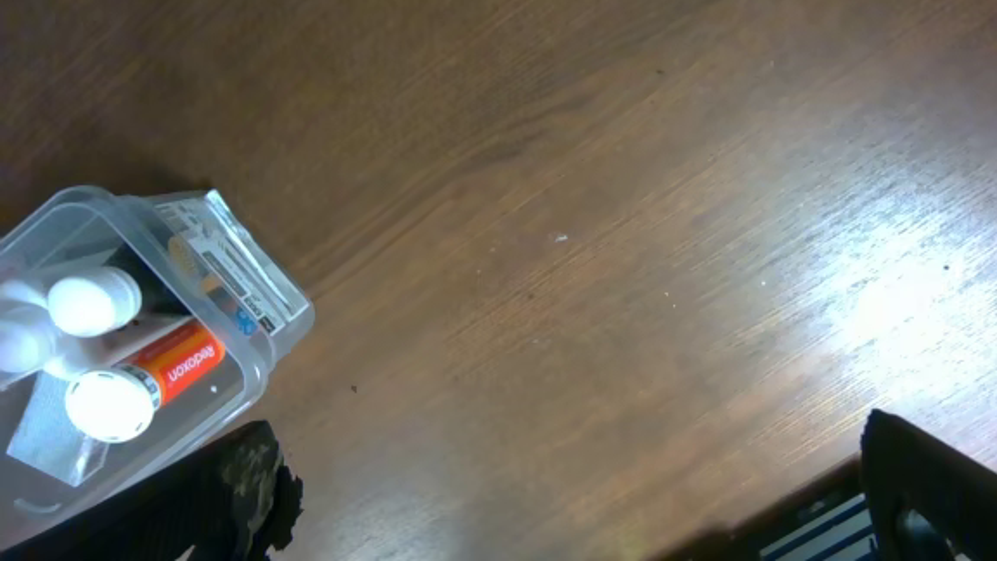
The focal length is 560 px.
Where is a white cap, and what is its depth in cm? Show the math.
Location: (94, 300)
Edges: (84, 270), (105, 333)
Size in pixels = √((105 - 84)² + (333 - 270)²) = 66 px
Real size ≈ 3.0 cm
Distance = focal length × real size / size in pixels = 560 × 3.0 / 66 = 25.5 cm
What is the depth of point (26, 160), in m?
0.354
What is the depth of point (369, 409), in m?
0.392
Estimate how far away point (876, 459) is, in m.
0.083
